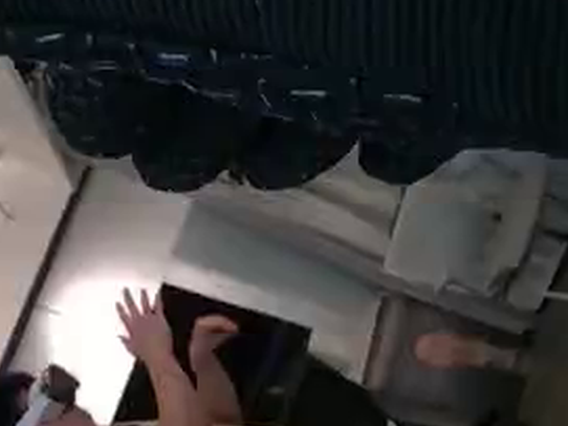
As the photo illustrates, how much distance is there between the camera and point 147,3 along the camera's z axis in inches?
3.44

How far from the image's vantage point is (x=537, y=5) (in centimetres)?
7.6

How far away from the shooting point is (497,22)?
3.05 inches

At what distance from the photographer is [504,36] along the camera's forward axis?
0.255ft

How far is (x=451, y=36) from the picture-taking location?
0.080m

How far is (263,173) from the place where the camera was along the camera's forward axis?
5.78 inches

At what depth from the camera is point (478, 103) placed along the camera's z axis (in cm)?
8.2

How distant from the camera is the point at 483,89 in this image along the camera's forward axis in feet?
0.265
